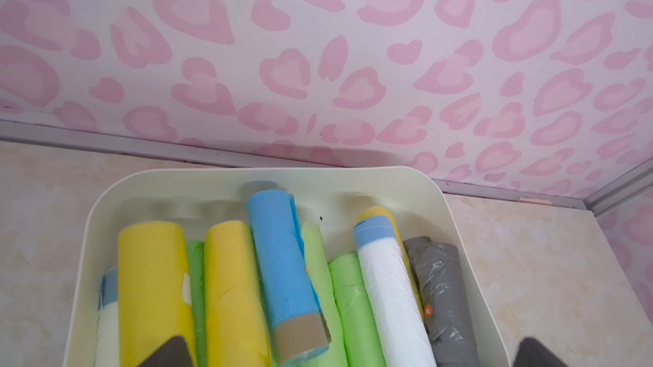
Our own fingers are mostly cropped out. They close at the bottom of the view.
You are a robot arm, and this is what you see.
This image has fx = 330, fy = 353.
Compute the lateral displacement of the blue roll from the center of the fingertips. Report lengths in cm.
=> Left: 5.6 centimeters.
